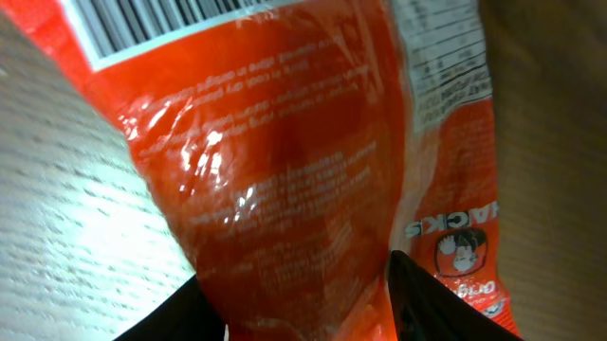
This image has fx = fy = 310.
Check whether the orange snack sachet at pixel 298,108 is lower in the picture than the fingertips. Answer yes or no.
No
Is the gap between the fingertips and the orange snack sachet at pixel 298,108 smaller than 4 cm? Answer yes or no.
No
